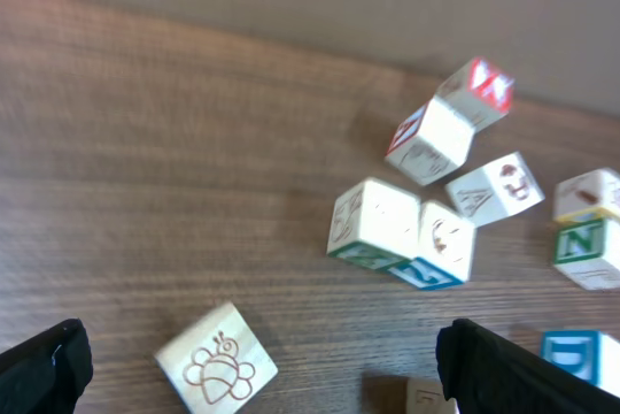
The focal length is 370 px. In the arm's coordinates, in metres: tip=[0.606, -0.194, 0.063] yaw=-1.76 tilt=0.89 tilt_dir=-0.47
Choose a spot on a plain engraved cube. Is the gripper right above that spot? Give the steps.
Plain engraved cube: at (432, 138)
Going straight down, the gripper lands at: (229, 344)
Offset right in the picture ≈ 0.105 m
Offset up in the picture ≈ 0.106 m
Picture right, in the arm's axes = (cos(yaw), sin(yaw)) = (cos(-1.76), sin(-1.76)) = (-0.188, -0.982)
Picture up, in the arm's axes = (-sin(yaw), cos(yaw)) = (0.982, -0.188)
Move = offset right * picture right + offset up * picture up = 0.105 * (-0.188, -0.982) + 0.106 * (0.982, -0.188) = (0.084, -0.123) m
New position = tip + move = (0.606, -0.194) + (0.084, -0.123) = (0.690, -0.317) m
Length of the move = sqrt(0.084^2 + (-0.123)^2) = 0.149 m
Lined up (within 0.02 m)? 0.149 >= 0.02, so no
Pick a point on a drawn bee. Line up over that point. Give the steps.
Drawn bee: at (215, 373)
Going straight down, the gripper lands at: (229, 344)
Offset right in the picture ≈ -0.004 m
Offset up in the picture ≈ -0.010 m
Picture right, in the arm's axes = (cos(yaw), sin(yaw)) = (cos(-1.76), sin(-1.76)) = (-0.188, -0.982)
Picture up, in the arm's axes = (-sin(yaw), cos(yaw)) = (0.982, -0.188)
Move = offset right * picture right + offset up * picture up = -0.004 * (-0.188, -0.982) + (-0.010) * (0.982, -0.188) = (-0.009, 0.006) m
New position = tip + move = (0.606, -0.194) + (-0.009, 0.006) = (0.597, -0.188) m
Length of the move = sqrt((-0.009)^2 + 0.006^2) = 0.011 m
Lined up before the move (within 0.02 m)? 0.011 < 0.02, so yes
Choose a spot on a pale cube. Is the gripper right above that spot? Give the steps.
Pale cube: at (478, 87)
Going straight down, the gripper lands at: (229, 344)
Offset right in the picture ≈ 0.143 m
Offset up in the picture ≈ 0.147 m
Picture right, in the arm's axes = (cos(yaw), sin(yaw)) = (cos(-1.76), sin(-1.76)) = (-0.188, -0.982)
Picture up, in the arm's axes = (-sin(yaw), cos(yaw)) = (0.982, -0.188)
Move = offset right * picture right + offset up * picture up = 0.143 * (-0.188, -0.982) + 0.147 * (0.982, -0.188) = (0.117, -0.168) m
New position = tip + move = (0.606, -0.194) + (0.117, -0.168) = (0.723, -0.362) m
Length of the move = sqrt(0.117^2 + (-0.168)^2) = 0.205 m
Lined up (within 0.02 m)? 0.205 >= 0.02, so no
